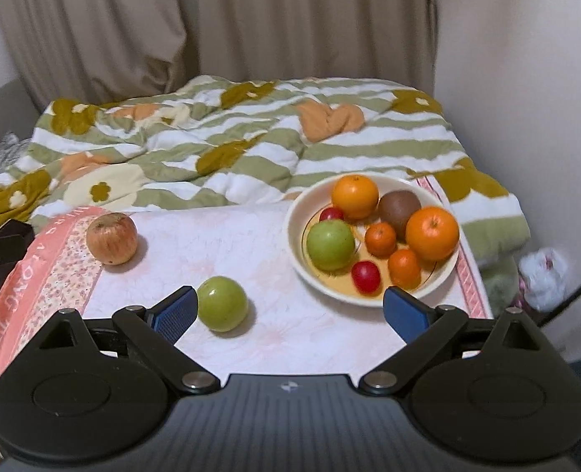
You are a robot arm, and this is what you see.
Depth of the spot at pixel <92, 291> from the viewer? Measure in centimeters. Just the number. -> 34.3
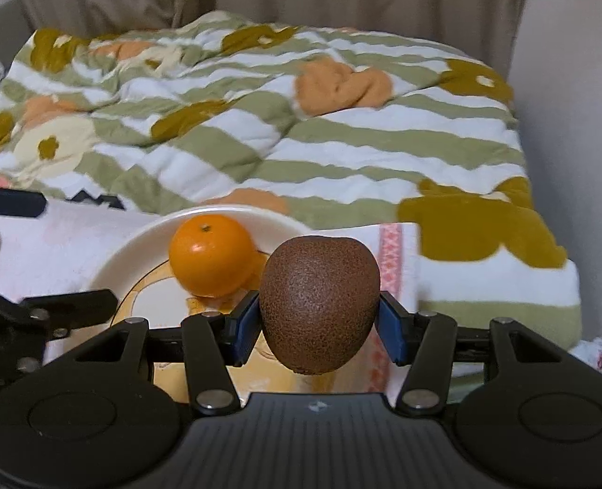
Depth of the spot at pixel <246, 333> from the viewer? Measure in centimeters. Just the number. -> 11.2
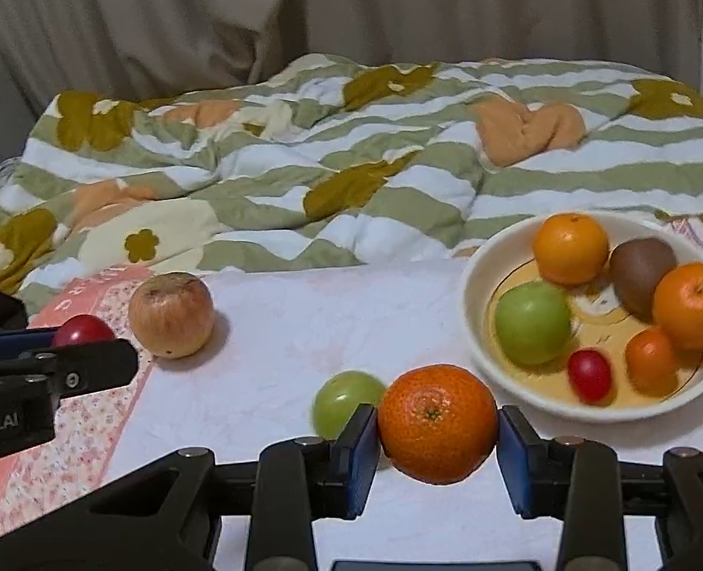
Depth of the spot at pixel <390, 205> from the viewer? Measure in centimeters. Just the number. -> 74.9
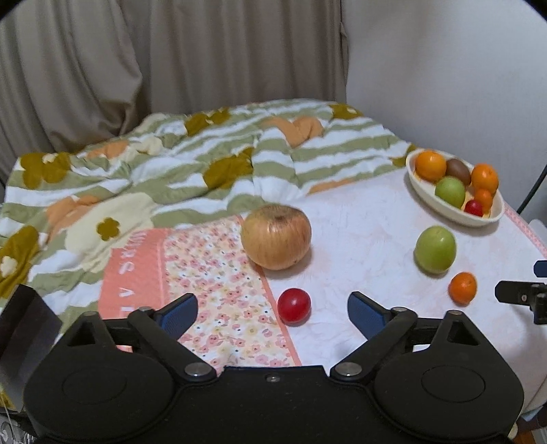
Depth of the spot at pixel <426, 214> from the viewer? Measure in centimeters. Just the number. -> 33.0
